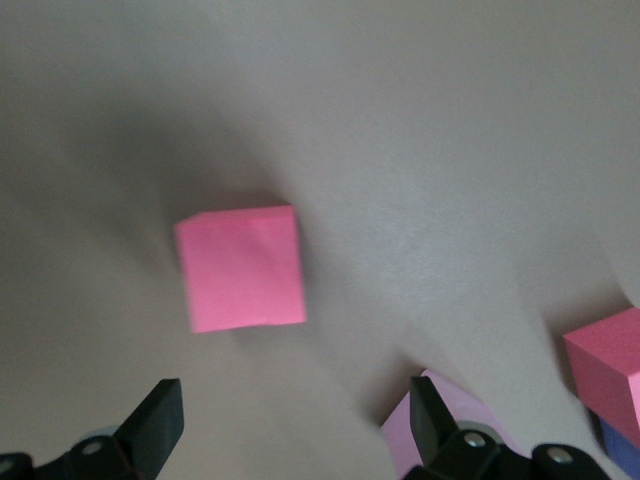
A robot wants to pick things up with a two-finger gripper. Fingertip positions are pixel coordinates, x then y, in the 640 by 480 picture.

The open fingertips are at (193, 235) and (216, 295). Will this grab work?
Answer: No

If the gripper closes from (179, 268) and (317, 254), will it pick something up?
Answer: Yes

